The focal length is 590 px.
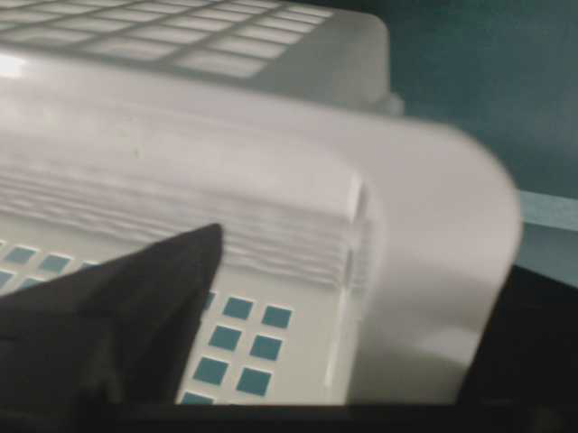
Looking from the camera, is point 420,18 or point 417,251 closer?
point 417,251

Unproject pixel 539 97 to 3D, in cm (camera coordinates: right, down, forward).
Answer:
(7.5, -3.7, 17.2)

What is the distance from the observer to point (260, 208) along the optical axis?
215mm

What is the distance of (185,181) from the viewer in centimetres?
21.7

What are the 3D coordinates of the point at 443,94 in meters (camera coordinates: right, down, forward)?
(0.048, -0.040, 0.178)

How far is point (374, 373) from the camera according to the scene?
90 mm

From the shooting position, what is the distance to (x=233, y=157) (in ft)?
0.678

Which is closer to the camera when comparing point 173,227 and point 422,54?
point 422,54

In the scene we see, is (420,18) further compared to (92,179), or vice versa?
(92,179)

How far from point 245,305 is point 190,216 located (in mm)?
40

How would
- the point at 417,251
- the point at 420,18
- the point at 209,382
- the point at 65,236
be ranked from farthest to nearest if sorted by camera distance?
the point at 65,236, the point at 209,382, the point at 420,18, the point at 417,251

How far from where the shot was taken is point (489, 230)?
0.069 m

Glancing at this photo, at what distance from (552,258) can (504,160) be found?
41 mm

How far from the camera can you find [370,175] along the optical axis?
7.1cm

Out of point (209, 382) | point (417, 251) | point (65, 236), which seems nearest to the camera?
point (417, 251)

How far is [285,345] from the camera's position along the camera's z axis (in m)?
0.216

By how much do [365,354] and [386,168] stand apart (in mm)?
29

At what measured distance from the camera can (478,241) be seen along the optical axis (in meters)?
0.070

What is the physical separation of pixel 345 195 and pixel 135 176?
0.080 metres

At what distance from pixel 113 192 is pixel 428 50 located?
0.128 meters

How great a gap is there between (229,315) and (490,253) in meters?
0.161

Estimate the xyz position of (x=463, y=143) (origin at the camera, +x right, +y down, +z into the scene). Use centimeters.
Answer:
(2.0, -0.9, 6.6)

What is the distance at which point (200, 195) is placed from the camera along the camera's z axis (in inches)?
8.61
